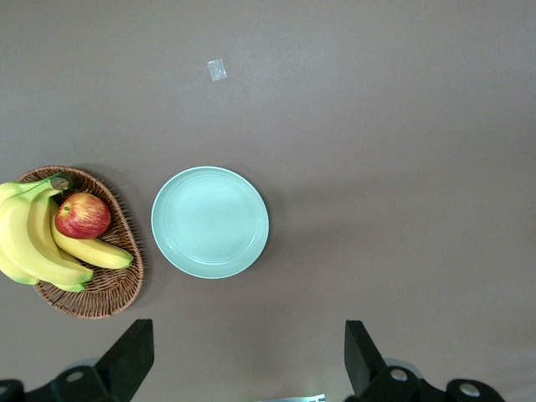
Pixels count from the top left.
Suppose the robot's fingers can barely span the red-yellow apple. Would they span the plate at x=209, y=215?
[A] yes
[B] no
[B]
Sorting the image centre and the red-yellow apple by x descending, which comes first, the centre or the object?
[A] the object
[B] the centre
[B]
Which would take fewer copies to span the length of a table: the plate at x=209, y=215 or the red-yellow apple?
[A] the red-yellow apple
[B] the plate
[B]
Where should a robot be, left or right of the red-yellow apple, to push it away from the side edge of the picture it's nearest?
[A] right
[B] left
[B]
